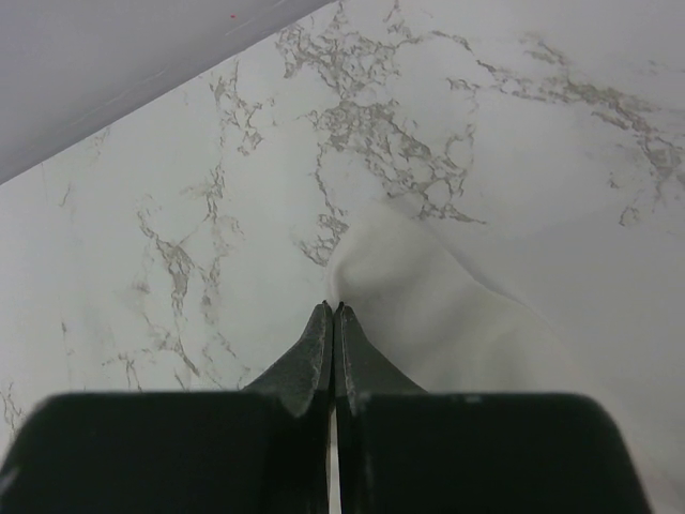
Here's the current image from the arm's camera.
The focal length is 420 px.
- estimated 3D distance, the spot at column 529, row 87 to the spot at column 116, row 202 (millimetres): 186
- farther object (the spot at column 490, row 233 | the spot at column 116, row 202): spot at column 116, row 202
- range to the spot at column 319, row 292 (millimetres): 160
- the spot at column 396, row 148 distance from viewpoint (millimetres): 158
